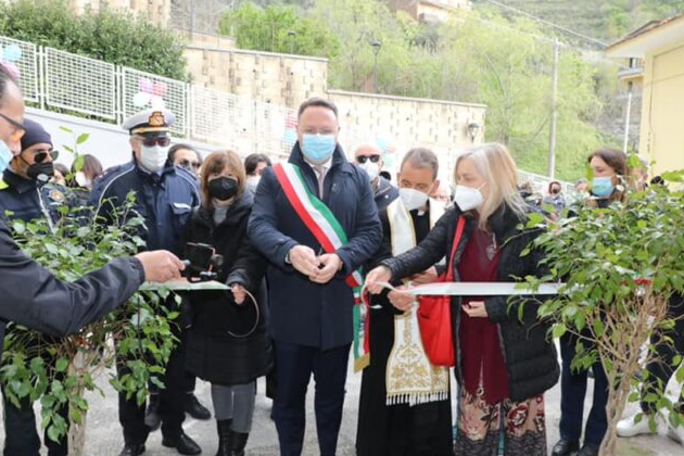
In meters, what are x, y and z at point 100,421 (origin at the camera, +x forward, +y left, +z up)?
(4.19, 1.78, -1.43)

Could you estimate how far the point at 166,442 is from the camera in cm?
379

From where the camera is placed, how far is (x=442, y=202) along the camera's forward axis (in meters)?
3.66

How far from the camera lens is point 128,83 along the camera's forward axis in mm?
13339

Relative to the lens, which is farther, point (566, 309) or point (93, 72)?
point (93, 72)

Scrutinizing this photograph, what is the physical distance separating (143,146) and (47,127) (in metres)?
9.30

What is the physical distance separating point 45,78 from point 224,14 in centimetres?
2728

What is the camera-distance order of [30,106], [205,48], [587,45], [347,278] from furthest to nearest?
[587,45] → [205,48] → [30,106] → [347,278]

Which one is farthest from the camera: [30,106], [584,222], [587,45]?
[587,45]

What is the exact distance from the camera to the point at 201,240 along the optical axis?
3476 mm

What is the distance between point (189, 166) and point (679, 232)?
395 cm

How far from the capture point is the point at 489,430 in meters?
3.01

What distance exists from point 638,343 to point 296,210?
5.73ft

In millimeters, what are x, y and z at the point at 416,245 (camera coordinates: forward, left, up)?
(3355, -433, -105)

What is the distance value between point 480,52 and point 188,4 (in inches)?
756

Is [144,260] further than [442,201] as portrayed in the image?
No

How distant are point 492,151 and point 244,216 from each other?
1.47 metres

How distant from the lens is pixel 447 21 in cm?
4067

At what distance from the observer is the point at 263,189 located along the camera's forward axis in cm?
315

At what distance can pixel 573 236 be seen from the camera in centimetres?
252

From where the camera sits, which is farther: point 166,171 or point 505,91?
point 505,91

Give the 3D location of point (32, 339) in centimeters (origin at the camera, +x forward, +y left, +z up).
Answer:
(251, 137, -49)

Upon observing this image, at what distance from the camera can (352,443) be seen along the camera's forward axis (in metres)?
3.93
